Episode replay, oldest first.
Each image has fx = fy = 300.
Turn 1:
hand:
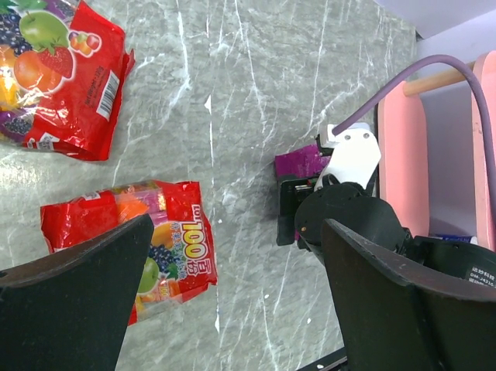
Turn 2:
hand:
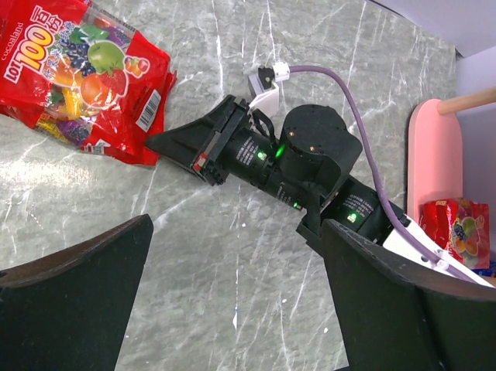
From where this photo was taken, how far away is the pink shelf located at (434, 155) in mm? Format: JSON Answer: {"result_mm": 641}
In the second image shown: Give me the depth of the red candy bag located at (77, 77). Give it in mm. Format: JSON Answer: {"result_mm": 304}
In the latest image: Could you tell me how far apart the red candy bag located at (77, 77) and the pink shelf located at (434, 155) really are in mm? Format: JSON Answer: {"result_mm": 665}
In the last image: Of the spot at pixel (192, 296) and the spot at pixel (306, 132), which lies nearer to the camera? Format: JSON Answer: {"result": "spot at pixel (306, 132)"}
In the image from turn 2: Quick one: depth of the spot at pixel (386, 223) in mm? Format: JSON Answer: {"result_mm": 306}
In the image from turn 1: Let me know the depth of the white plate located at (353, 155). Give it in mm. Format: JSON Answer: {"result_mm": 295}
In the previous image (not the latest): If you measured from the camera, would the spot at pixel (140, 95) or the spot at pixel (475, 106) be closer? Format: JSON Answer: {"result": "spot at pixel (140, 95)"}
